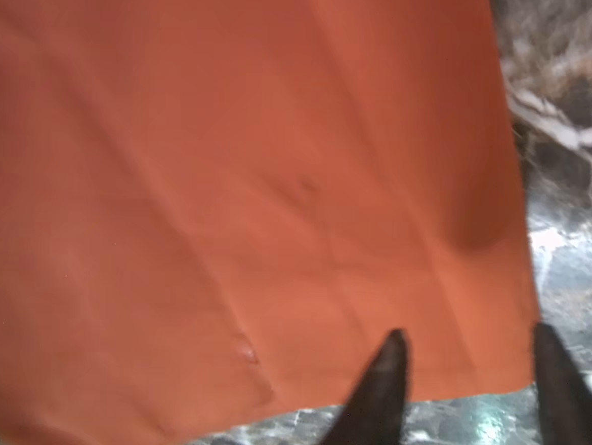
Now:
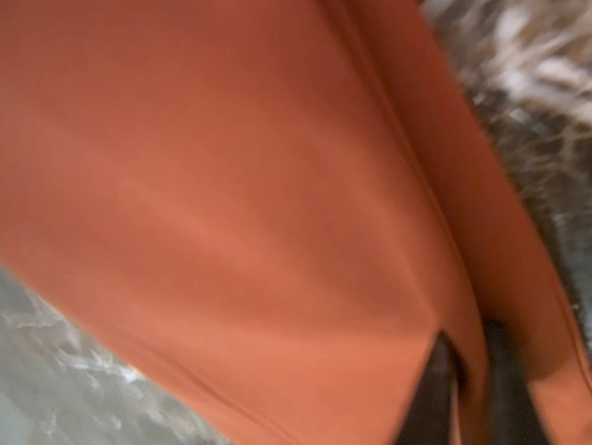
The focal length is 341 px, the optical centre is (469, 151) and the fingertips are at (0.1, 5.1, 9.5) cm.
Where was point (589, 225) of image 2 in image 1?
[538, 198]
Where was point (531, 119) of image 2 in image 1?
[511, 125]
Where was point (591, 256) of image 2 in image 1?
[539, 220]
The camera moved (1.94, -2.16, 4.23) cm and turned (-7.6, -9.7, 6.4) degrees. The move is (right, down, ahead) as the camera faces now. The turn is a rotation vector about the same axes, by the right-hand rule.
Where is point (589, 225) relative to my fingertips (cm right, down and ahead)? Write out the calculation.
Same point in image 1: (538, 198)
Lens distortion: small
Corrected for the turn = (538, 198) rotated by (7.6, 9.7, -6.4) degrees = (603, 142)
Disparity in y = 142 - 225 = -83 px
Pixels from centre = 142 - 151 = -9 px
Depth = (focal length · move down - pixels from centre · move ahead) / disparity = (341 · (-2.16) - (-9) · 4.23) / (-83) = (-736.56 - (-38.07)) / (-83) = -698.49 / (-83) = 8.4 cm
Right of the camera = (x - centre x) · depth / focal length = (589 - 469) · 8.4 / 341 = 3.0 cm
Down from the camera = (y - centre y) · depth / focal length = (225 - 151) · 8.4 / 341 = 1.8 cm
Offset = (right, down, depth) - fingertips = (3.0, 1.8, 8.4) - (0.1, 5.1, 9.5) = (2.9, -3.3, -1.1) cm
Between the fingers? no
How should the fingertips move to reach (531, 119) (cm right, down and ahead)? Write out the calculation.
Same point in image 1: (511, 125)
Lens distortion: small
Corrected for the turn = (511, 125) rotated by (7.6, 9.7, -6.4) degrees = (567, 69)
Disparity in y = 69 - 119 = -50 px
Pixels from centre = 69 - 151 = -82 px
Depth = (focal length · move down - pixels from centre · move ahead) / disparity = (341 · (-2.16) - (-82) · 4.23) / (-50) = (-736.56 - (-346.86)) / (-50) = -389.7 / (-50) = 7.8 cm
Right of the camera = (x - centre x) · depth / focal length = (531 - 469) · 7.8 / 341 = 1.4 cm
Down from the camera = (y - centre y) · depth / focal length = (119 - 151) · 7.8 / 341 = -0.7 cm
Offset = (right, down, depth) - fingertips = (1.4, -0.7, 7.8) - (0.1, 5.1, 9.5) = (1.3, -5.8, -1.7) cm
Between the fingers? no
